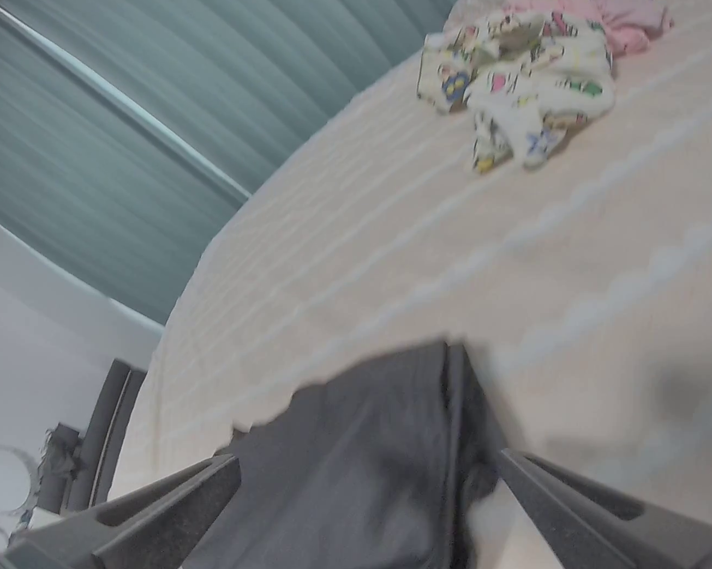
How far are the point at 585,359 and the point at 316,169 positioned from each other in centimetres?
69.1

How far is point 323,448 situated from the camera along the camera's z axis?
151 mm

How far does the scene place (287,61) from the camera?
118.0 cm

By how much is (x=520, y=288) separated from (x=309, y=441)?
165 mm

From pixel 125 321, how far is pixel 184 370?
7.040ft

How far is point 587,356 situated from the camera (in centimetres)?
11.2

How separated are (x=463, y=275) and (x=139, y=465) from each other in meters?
0.760

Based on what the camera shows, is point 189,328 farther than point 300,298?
Yes

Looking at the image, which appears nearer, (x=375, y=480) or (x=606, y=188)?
(x=375, y=480)

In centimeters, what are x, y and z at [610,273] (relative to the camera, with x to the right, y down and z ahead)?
(14.1, -1.0, 12.4)

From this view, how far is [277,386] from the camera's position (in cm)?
27.1

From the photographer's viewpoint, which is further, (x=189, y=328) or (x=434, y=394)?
(x=189, y=328)

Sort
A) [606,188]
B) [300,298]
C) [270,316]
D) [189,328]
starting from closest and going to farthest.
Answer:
1. [606,188]
2. [300,298]
3. [270,316]
4. [189,328]

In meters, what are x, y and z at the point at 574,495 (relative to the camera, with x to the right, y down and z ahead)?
(0.052, 0.048, 0.044)

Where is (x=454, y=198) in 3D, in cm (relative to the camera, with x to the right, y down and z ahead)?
(9.0, -8.1, 25.1)

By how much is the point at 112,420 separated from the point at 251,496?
2.329 m

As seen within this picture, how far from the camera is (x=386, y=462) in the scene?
0.123 m

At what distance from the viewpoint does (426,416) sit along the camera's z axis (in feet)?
0.421

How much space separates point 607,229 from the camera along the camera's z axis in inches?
5.39

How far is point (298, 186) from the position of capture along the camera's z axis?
2.307ft

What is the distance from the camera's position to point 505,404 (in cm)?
12.8

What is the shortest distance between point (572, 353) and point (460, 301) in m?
0.081

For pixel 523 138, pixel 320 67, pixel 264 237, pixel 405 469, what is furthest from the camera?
pixel 320 67
